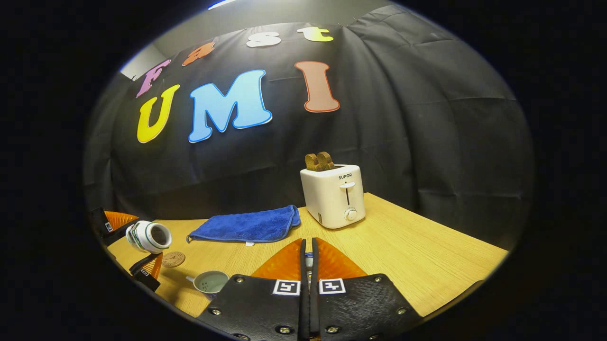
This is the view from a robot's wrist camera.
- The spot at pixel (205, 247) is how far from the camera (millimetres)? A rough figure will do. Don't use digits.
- Three hundred fourteen millimetres.
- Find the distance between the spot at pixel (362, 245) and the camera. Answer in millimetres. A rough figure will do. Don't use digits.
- Two hundred fifty-nine millimetres.
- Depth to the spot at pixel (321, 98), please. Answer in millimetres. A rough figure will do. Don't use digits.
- Five hundred sixty-four millimetres.
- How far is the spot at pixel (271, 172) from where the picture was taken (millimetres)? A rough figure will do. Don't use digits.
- Five hundred fifty-eight millimetres.
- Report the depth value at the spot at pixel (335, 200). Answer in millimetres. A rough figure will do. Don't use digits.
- Three hundred thirty-three millimetres.
